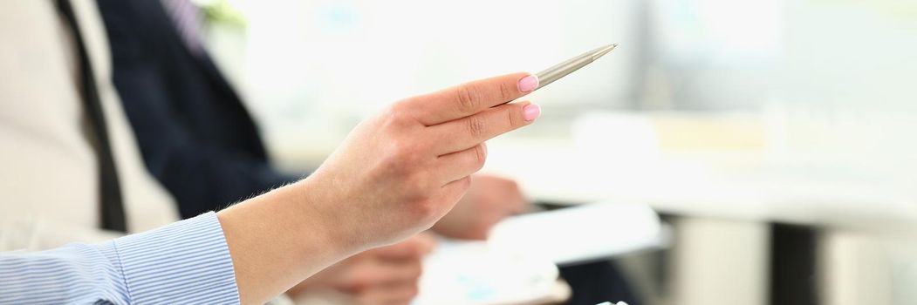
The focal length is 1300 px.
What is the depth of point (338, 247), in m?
0.89
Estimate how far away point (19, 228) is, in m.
1.12
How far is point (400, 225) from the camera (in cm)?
89.2
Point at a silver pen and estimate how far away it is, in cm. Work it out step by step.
Pixel: (570, 66)
Edges: (493, 106), (617, 44)
Size in the image = √((617 − 493)² + (106 − 44)²) = 139 px
Actual size ≈ 9.5 cm
Depth = focal length × actual size ÷ size in the image = 1300 × 9.5 ÷ 139 = 88.8 cm
